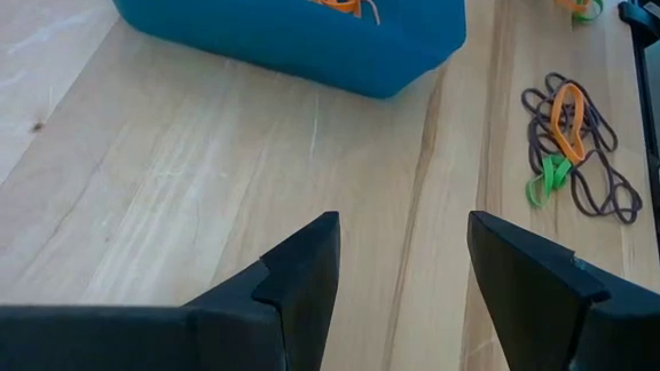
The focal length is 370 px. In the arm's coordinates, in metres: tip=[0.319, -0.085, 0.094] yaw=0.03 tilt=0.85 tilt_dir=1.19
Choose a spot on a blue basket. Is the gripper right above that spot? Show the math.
Blue basket: at (287, 16)
Going straight down, the gripper lands at: (309, 274)
Offset right in the image ≈ -0.036 m
Offset up in the image ≈ 0.107 m
Image right, in the arm's axes = (cos(yaw), sin(yaw)) = (cos(0.03), sin(0.03)) = (1.000, 0.030)
Image up, in the arm's axes = (-sin(yaw), cos(yaw)) = (-0.030, 1.000)
Move = offset right × image right + offset up × image up = -0.036 × (1.000, 0.030) + 0.107 × (-0.030, 1.000) = (-0.039, 0.106) m
Target = tip + move = (0.319, -0.085) + (-0.039, 0.106) = (0.280, 0.021) m
Distance to move = √((-0.039)² + 0.106²) = 0.113 m
Lined up (within 0.02 m)? 0.113 ≥ 0.02, so no
